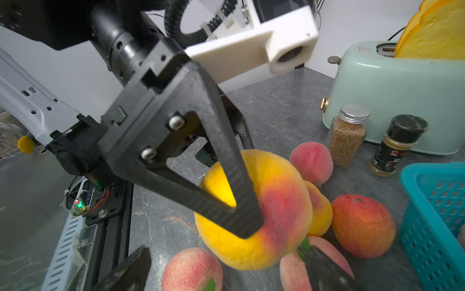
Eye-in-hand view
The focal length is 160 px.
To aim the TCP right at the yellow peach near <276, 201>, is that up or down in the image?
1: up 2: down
1

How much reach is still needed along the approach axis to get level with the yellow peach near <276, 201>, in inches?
0.2 inches

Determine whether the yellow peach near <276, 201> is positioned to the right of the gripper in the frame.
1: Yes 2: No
1

